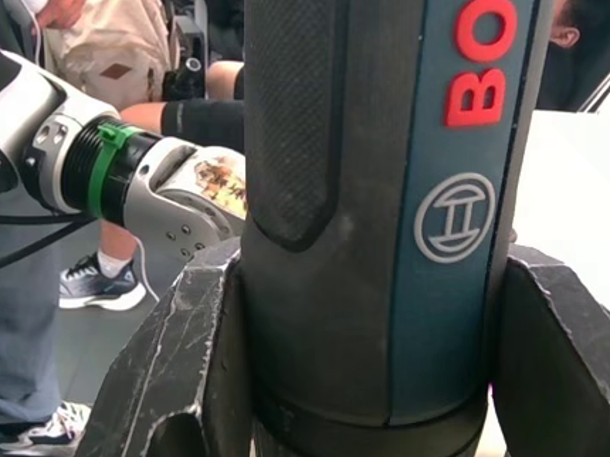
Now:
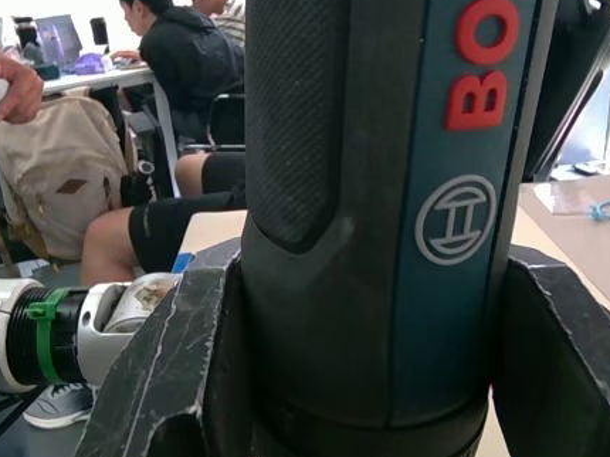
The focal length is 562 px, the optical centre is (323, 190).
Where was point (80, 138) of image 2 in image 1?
[131, 23]
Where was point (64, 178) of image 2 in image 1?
[110, 61]
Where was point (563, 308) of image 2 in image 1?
on the gripper
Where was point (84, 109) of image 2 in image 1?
out of view
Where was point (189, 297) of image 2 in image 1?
on the gripper
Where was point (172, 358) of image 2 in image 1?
on the gripper
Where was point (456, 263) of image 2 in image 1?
on the gripper
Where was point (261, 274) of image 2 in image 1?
on the gripper
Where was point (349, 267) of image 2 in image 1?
on the gripper
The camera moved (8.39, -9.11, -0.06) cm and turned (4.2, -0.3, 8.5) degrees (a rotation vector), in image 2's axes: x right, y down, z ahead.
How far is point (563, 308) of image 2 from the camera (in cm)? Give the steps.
Same point in image 1: it moves with the camera, so can't triangulate
Depth ≈ 6.6 cm
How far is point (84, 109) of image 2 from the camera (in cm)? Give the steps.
Same point in image 1: out of view, so can't triangulate
Depth ≈ 120.8 cm
